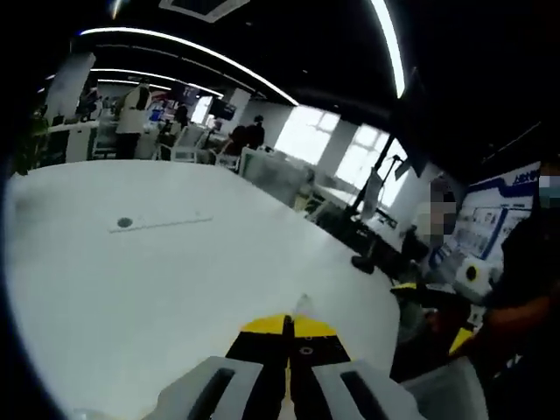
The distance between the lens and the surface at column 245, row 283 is 33 centimetres.
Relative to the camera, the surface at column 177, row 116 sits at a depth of 190 centimetres.
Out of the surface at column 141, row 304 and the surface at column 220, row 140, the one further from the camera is the surface at column 220, row 140.
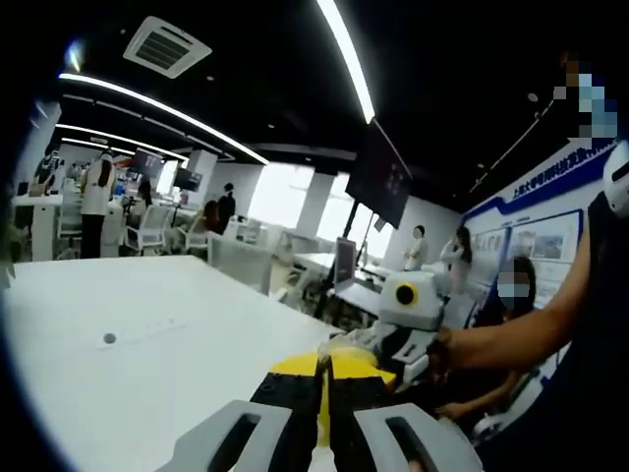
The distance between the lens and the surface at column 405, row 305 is 22 centimetres.
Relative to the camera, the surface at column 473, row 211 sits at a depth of 299 centimetres.
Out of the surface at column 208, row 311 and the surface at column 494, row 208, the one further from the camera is the surface at column 494, row 208.
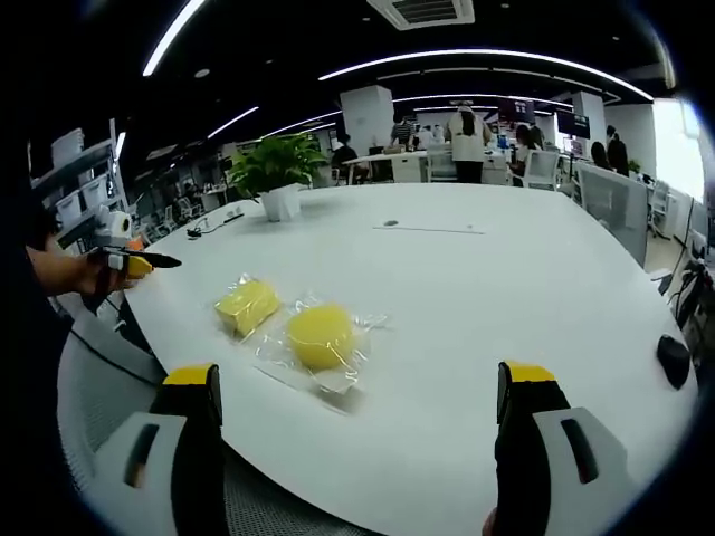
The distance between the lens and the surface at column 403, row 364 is 24 centimetres.
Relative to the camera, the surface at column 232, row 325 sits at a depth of 32 centimetres.
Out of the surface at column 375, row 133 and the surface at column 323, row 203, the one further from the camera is the surface at column 375, row 133.
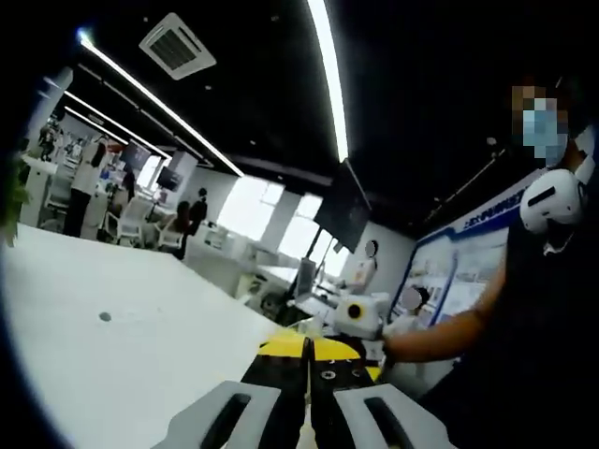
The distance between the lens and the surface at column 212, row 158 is 487 centimetres.
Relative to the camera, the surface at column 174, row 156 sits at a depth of 450 centimetres.
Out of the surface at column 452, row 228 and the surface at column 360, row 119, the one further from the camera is the surface at column 452, row 228.
